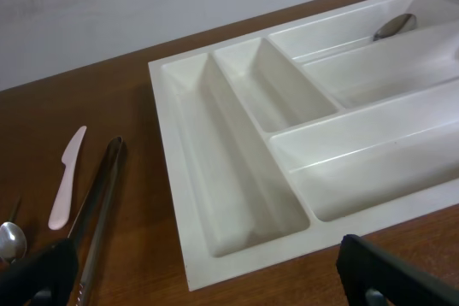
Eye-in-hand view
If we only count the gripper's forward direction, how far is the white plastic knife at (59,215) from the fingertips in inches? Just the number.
6.4

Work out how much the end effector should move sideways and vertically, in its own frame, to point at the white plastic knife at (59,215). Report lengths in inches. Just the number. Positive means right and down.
[-6.3, 4.6]

